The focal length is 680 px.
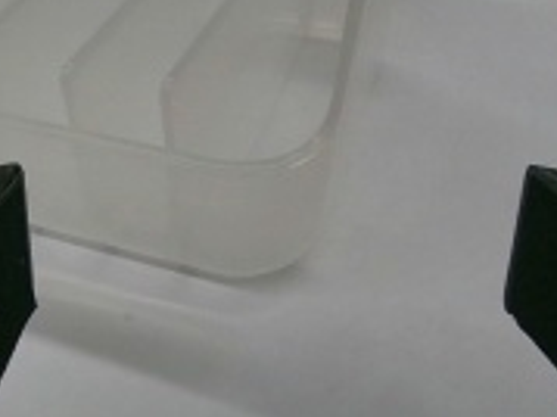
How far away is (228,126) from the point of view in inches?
7.54

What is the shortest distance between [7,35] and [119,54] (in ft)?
0.103

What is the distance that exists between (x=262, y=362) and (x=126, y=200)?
5.3cm

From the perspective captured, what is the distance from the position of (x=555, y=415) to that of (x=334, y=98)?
0.090 metres

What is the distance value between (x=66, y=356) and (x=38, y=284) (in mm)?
26

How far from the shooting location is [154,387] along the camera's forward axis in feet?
0.550

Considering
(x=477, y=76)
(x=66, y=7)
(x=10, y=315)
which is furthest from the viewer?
(x=477, y=76)

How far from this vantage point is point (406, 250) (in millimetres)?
197

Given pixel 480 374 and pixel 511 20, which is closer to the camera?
pixel 480 374

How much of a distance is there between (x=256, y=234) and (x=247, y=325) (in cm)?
2.9

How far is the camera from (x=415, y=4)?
11.16 inches

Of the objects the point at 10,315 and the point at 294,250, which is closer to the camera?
the point at 10,315

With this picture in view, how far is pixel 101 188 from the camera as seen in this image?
0.164 meters

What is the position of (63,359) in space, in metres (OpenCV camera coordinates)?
(-0.056, 0.039, 0.172)

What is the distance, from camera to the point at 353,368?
0.564 feet

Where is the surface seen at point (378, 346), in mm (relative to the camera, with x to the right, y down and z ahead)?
(25, 35, 176)

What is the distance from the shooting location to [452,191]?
8.35 inches

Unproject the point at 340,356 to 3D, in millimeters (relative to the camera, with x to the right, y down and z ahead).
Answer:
(15, 37, 174)

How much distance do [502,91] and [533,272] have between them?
0.521 feet

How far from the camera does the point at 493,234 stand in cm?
20.0

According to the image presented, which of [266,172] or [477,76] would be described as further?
[477,76]

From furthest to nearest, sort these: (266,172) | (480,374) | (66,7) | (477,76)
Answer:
(477,76) → (66,7) → (480,374) → (266,172)

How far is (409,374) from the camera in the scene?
0.171 meters
